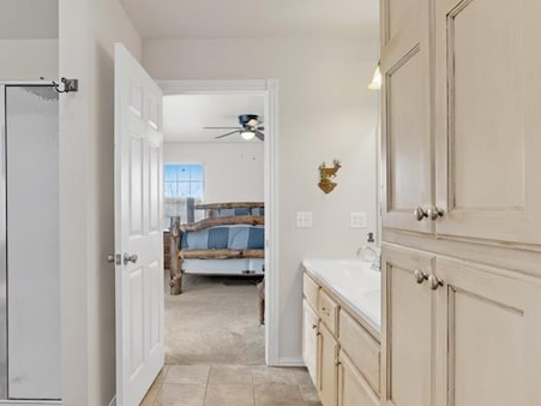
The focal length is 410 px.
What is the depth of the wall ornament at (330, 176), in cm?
308.8
